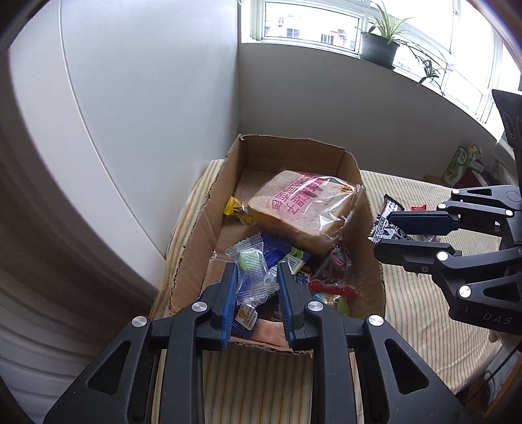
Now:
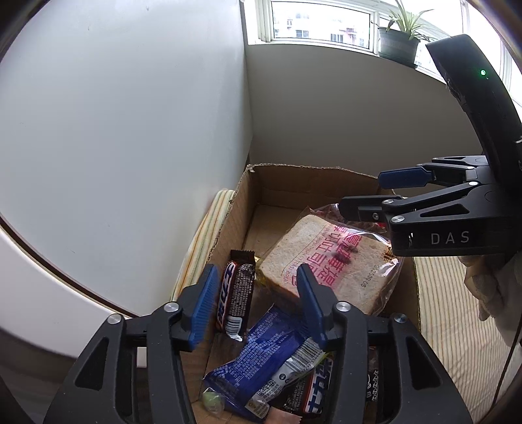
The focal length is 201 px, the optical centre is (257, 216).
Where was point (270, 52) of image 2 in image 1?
[261, 50]
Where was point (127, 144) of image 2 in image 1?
[158, 104]
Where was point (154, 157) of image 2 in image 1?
[172, 119]
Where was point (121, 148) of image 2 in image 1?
[155, 106]
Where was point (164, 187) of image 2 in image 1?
[176, 143]
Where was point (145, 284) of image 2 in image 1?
[156, 212]
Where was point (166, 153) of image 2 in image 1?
[179, 119]
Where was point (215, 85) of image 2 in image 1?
[213, 75]
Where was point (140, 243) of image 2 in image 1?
[157, 177]
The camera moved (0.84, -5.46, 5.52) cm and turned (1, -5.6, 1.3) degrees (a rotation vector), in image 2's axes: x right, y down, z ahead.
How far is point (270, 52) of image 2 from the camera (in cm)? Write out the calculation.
Match in image 1: (261, 50)
Lens distortion: too large to triangulate
Depth ≈ 42.1 cm
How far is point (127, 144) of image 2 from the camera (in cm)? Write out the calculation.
Match in image 1: (158, 104)
Lens distortion: too large to triangulate
Depth ≈ 11.3 cm
